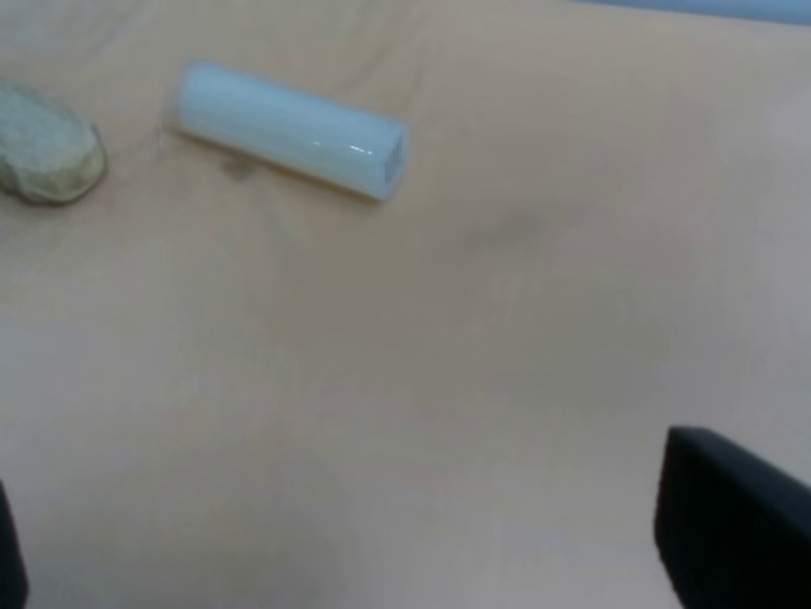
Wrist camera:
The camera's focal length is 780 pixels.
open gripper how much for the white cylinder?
1.7 inches
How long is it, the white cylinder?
5.6 inches
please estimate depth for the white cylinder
17.8 inches
